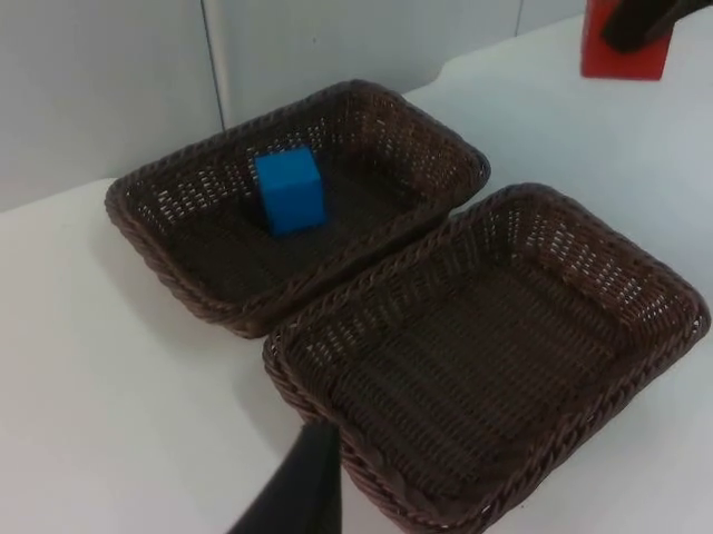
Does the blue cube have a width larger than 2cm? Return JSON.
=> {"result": true}
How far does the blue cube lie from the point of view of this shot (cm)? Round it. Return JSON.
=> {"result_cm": 58}
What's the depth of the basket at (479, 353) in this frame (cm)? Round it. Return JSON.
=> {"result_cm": 53}
